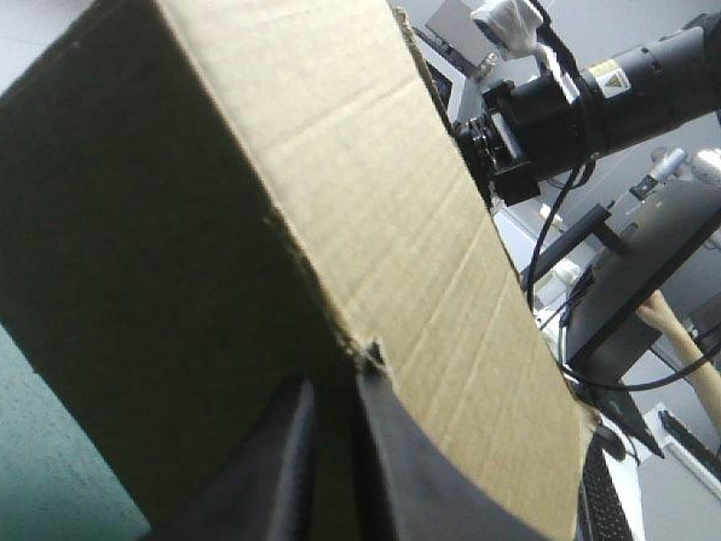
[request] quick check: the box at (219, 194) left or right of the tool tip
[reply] left
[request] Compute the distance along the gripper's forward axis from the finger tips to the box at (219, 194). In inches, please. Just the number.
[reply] 0.2
